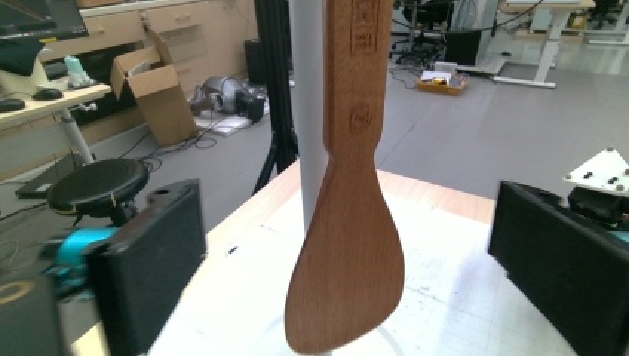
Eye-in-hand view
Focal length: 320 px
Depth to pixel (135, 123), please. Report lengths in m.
Depth: 2.543 metres.
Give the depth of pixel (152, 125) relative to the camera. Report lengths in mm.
Close to 2119 millimetres.
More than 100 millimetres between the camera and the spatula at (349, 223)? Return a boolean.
true
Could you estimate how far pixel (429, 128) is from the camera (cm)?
It's 232.6 centimetres away.
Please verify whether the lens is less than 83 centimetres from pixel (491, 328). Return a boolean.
true
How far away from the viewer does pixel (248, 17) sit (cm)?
Roughly 318.2 centimetres from the viewpoint.
